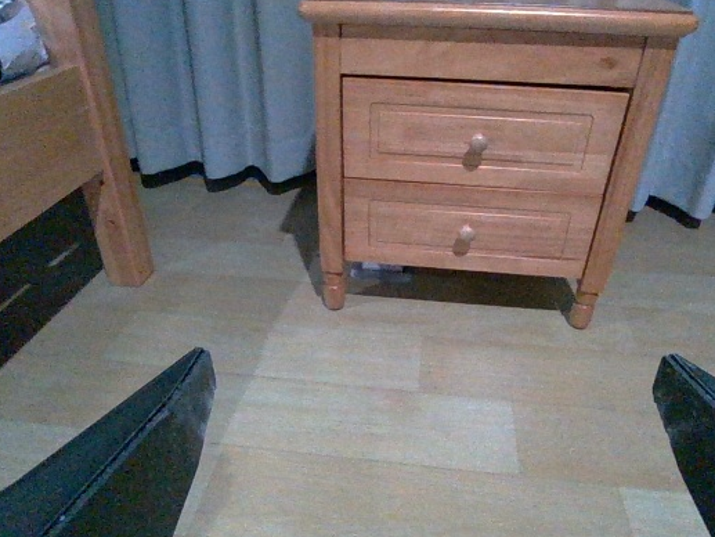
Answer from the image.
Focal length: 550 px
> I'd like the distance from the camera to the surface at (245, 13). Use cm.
About 105.4 centimeters
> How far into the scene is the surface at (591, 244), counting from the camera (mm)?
About 771 millimeters
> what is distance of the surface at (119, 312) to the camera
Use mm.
About 914 millimeters
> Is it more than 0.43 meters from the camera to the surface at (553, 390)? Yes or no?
Yes
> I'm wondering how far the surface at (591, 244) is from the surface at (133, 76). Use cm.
About 91.9 centimeters
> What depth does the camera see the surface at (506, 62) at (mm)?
About 656 millimeters
